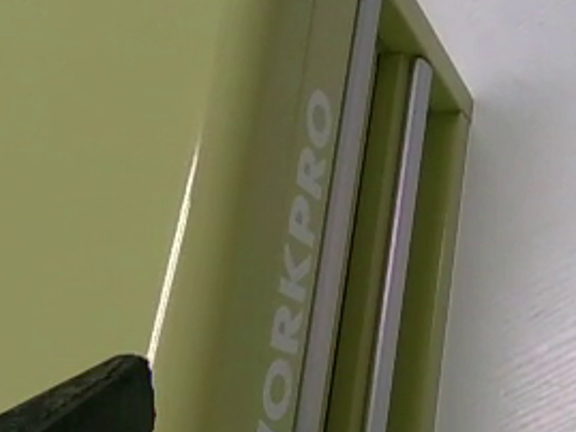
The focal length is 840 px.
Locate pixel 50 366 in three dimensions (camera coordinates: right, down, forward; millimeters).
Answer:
(-61, 40, 226)

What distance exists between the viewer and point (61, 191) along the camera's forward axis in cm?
24.3

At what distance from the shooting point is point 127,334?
0.719ft

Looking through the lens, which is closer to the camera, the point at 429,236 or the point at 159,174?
the point at 159,174

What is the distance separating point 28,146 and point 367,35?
122mm

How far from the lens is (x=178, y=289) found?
0.220m

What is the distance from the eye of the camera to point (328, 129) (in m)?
0.275

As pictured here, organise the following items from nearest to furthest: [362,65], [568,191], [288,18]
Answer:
1. [288,18]
2. [362,65]
3. [568,191]

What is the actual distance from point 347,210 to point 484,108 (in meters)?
0.159

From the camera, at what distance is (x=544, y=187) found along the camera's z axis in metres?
0.393

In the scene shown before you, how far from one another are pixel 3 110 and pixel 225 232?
0.082 m

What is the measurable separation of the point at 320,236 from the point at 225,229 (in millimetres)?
51

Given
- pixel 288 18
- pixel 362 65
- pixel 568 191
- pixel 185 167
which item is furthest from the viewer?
pixel 568 191

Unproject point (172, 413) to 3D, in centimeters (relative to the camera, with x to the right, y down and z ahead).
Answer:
(-2.9, 5.0, 21.3)

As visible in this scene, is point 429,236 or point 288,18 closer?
point 288,18

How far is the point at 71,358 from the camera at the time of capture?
0.224 metres

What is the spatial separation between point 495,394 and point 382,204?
0.107 metres

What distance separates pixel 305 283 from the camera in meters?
0.262

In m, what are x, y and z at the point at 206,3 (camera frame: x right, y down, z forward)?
(-0.021, -0.058, 0.242)

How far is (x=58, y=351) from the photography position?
0.744 feet

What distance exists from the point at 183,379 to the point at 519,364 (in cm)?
20.5

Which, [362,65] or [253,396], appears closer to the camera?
[253,396]

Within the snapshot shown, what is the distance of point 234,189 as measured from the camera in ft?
0.759
